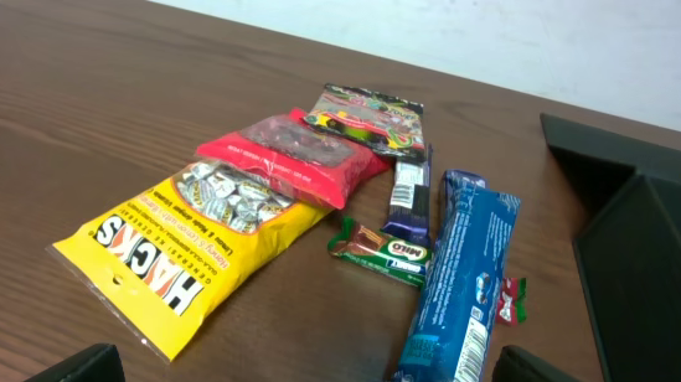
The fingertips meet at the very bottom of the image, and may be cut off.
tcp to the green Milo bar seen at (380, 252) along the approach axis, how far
Approximately 175 millimeters.
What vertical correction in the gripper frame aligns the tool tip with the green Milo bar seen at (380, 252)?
Move the gripper 71 millimeters down.
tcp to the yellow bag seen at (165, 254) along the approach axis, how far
Approximately 142 millimeters.
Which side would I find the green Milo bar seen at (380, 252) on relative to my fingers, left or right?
Easy: right.
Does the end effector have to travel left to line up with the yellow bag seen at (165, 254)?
yep
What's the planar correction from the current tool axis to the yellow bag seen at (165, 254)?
It's 85 millimeters left and 54 millimeters down.
